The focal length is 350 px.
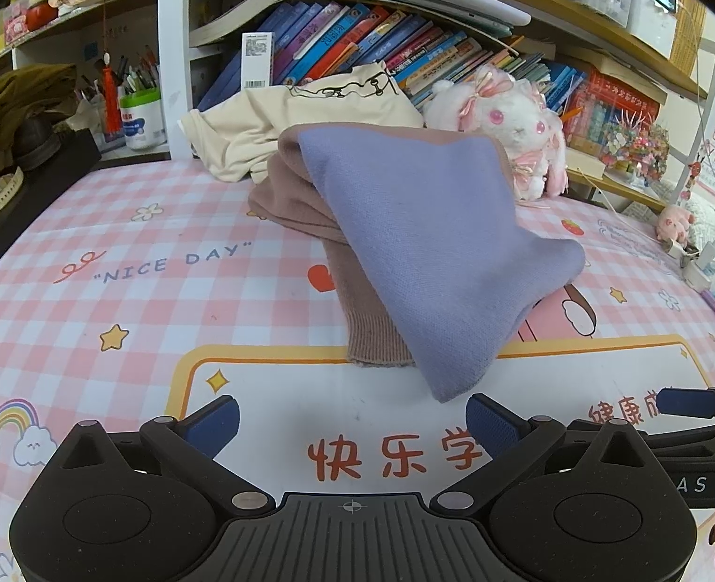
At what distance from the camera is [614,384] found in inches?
8.89

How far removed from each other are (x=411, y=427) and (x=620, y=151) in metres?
0.659

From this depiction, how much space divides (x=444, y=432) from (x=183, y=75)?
0.516 meters

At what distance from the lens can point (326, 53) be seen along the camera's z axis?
44.6 centimetres

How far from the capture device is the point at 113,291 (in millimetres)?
248

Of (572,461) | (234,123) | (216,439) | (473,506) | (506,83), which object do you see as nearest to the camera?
(473,506)

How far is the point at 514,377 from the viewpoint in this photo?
0.741 feet

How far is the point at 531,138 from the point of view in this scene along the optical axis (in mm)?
381

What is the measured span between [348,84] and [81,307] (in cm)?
43.6

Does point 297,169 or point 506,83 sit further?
point 506,83

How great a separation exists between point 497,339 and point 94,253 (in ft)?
1.204

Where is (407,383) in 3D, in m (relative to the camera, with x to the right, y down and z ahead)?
(0.032, 0.058, 0.216)

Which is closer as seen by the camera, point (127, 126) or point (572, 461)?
point (572, 461)

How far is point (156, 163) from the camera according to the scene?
452mm

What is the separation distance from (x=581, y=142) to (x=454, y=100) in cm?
31.1

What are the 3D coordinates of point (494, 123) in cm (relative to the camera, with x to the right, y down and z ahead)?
(17.0, -21.0, 37.8)

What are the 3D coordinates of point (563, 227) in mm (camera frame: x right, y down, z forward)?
(281, -91, 417)

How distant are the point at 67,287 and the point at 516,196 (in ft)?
1.763

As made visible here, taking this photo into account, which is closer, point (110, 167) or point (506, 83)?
point (506, 83)

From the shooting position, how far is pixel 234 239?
31.4 cm

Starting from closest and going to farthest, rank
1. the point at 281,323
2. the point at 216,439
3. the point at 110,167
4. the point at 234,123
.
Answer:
the point at 216,439, the point at 281,323, the point at 234,123, the point at 110,167

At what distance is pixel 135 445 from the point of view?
0.254 ft

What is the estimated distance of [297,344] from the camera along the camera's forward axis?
231 millimetres
